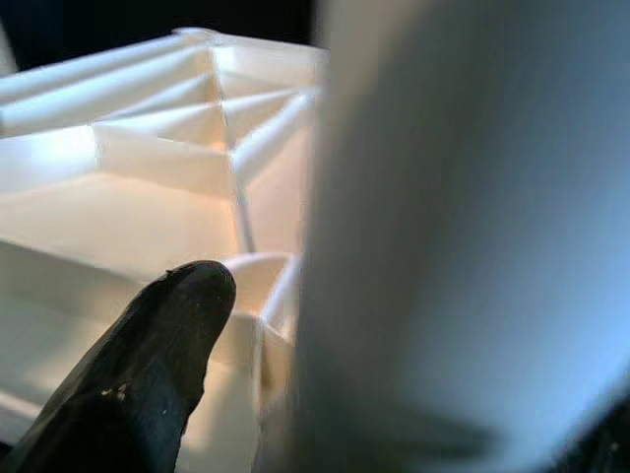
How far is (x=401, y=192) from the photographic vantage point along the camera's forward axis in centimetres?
7.3

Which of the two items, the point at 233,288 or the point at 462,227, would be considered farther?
the point at 233,288

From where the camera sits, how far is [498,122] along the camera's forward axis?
0.060 m

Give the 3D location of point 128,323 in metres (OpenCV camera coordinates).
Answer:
(-0.033, 0.016, 0.068)

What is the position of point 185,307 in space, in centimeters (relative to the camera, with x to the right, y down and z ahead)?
(-2.5, 1.5, 7.7)

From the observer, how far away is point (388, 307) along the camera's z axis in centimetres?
7.0

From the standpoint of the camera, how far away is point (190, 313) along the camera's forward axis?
0.254ft

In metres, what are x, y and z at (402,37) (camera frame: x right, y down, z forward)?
(0.016, -0.034, 0.069)

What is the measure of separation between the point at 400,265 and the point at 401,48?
3.8cm

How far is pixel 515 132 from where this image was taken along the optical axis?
60 mm

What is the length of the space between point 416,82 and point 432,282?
3.4cm

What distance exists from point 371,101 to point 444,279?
3.6 cm

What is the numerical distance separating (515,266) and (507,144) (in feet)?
0.065

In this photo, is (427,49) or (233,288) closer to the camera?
(427,49)

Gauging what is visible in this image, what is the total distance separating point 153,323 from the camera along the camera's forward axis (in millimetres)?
68

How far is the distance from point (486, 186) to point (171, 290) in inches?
2.40

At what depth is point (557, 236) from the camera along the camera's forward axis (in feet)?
0.204

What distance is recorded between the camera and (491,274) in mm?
62

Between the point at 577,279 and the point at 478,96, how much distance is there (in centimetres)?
3.4

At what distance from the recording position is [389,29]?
71 mm
